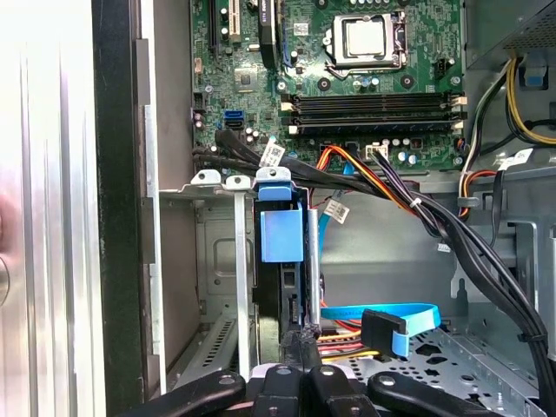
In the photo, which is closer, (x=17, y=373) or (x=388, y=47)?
(x=388, y=47)

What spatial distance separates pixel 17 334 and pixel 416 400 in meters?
0.390

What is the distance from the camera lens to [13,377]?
33.9 centimetres

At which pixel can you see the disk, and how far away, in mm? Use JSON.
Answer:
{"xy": [284, 287], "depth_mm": 179}

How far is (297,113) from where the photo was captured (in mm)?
304

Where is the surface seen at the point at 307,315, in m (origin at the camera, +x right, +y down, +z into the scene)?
(0.016, 0.055, 0.184)

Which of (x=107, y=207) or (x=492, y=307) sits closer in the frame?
(x=107, y=207)

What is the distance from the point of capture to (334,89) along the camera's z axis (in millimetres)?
311

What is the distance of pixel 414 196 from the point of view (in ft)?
0.844

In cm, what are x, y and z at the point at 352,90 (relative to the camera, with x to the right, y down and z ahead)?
(6.7, -11.0, 31.0)

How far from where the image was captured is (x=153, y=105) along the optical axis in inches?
6.46

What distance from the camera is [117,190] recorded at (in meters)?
0.158

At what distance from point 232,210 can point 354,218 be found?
0.118m

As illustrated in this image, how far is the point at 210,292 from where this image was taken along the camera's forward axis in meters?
0.327

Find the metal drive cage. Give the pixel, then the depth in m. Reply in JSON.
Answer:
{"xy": [218, 261], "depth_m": 0.329}

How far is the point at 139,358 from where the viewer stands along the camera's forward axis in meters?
0.159

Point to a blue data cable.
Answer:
(382, 317)

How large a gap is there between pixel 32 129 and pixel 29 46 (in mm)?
82

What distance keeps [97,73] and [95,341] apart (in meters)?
0.285

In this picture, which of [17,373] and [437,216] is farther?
[17,373]
